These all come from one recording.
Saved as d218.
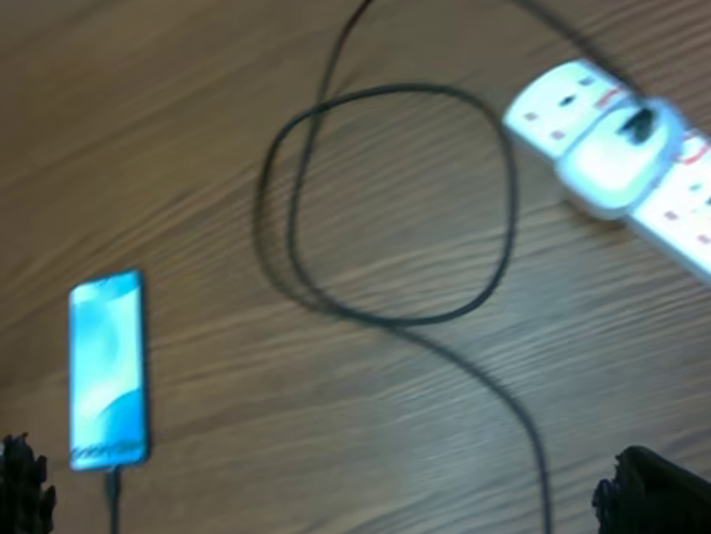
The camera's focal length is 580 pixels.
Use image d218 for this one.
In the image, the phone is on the left.
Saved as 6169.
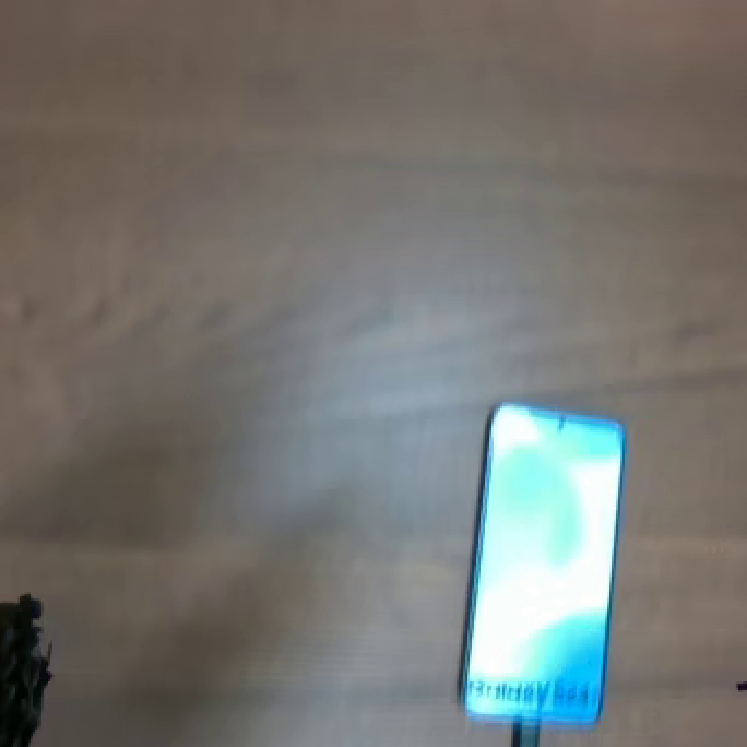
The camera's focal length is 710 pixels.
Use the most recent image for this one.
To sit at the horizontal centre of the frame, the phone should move left.
